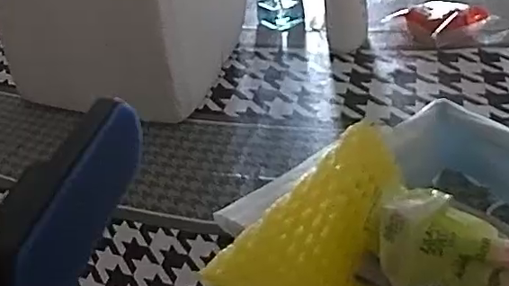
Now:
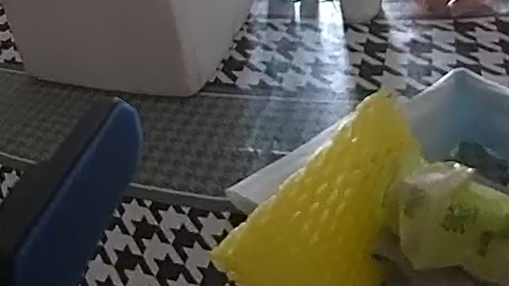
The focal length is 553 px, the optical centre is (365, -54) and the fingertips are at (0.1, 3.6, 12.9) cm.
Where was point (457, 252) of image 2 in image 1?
[435, 274]
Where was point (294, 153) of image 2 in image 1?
[280, 179]
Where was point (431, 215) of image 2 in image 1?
[410, 239]
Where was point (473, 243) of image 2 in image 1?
[451, 265]
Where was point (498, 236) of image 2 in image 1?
[474, 259]
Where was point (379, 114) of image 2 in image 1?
[363, 142]
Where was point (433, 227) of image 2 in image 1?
[412, 251]
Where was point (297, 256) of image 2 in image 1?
[283, 276]
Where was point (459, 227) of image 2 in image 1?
[438, 250]
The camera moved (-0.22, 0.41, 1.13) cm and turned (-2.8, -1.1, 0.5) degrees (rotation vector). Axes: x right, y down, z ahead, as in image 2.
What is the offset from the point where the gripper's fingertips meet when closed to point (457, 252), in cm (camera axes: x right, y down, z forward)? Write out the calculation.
In image 1: (435, 274)
Lens distortion: too large to triangulate
Depth by eye ≈ 18.6 cm
Right of the camera ≈ 3.5 cm
Down from the camera ≈ 11.7 cm
Offset = (right, down, depth) - fingertips = (3.5, 11.7, 18.6) - (0.1, 3.6, 12.9) = (3.4, 8.1, 5.7) cm
Between the fingers? no
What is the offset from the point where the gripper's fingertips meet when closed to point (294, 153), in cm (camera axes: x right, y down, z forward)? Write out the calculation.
In image 1: (280, 179)
Lens distortion: too large to triangulate
Depth by eye ≈ 29.6 cm
Right of the camera ≈ -4.0 cm
Down from the camera ≈ 11.7 cm
Offset = (right, down, depth) - fingertips = (-4.0, 11.7, 29.6) - (0.1, 3.6, 12.9) = (-4.1, 8.1, 16.7) cm
Between the fingers? no
